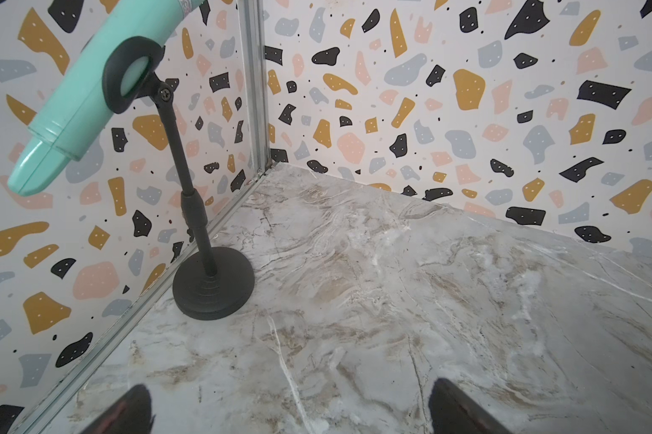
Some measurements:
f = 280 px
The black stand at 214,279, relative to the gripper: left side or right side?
left

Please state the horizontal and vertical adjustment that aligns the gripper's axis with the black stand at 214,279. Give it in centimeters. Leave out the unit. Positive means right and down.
-10.4, 14.0

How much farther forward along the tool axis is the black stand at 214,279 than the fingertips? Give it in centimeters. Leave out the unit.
26.1

